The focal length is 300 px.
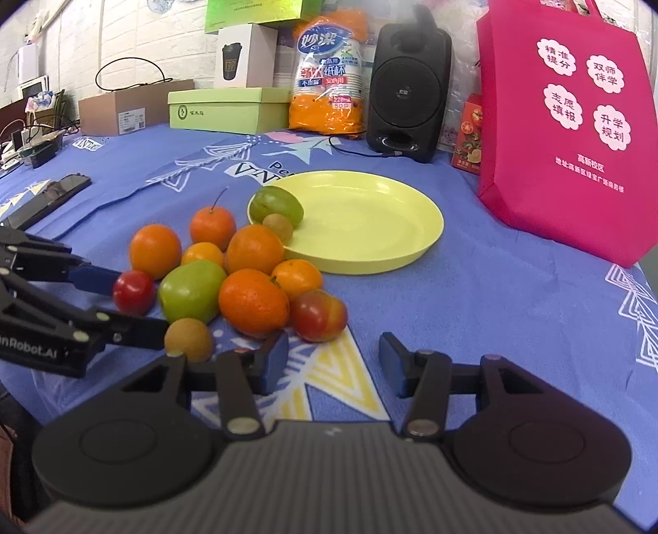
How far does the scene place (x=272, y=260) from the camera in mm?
196

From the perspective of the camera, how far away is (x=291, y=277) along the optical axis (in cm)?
17.9

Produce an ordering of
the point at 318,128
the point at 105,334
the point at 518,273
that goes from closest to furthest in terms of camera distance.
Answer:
the point at 105,334 → the point at 518,273 → the point at 318,128

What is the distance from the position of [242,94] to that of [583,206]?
1.933 ft

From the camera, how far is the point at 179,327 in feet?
0.460

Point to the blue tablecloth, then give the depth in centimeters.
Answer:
[513, 296], 22.6 centimeters

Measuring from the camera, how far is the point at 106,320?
119 mm

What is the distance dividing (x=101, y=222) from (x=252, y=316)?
251 mm

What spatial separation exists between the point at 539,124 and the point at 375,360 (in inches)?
14.34

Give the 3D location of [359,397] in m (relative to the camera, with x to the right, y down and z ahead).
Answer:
(0.013, 0.065, 0.137)

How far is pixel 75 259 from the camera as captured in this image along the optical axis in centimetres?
15.0

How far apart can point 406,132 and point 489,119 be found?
149mm

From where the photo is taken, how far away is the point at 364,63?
51.8 centimetres

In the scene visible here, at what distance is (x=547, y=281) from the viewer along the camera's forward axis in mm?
245

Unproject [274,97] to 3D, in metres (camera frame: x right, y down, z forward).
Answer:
(-0.111, -0.321, 0.520)

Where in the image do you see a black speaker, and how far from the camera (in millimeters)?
(405, 86), 417 millimeters

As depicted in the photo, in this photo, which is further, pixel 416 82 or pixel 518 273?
pixel 416 82

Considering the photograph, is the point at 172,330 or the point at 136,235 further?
the point at 136,235

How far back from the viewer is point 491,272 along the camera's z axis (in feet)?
0.818
